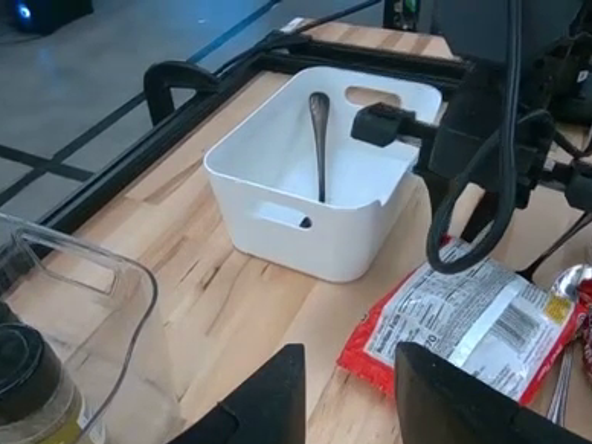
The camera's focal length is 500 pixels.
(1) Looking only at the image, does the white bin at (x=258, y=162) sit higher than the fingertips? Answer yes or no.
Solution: yes
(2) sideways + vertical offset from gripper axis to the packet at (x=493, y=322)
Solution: right by 10.0 centimetres, down by 7.1 centimetres
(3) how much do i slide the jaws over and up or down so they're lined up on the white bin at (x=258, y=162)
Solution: left by 5.9 centimetres, up by 0.3 centimetres
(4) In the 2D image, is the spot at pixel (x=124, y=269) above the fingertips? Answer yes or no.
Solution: yes
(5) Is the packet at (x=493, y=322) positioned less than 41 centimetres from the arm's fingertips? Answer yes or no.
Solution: yes
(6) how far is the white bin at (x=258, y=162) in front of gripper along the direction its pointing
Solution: approximately 35.6 centimetres
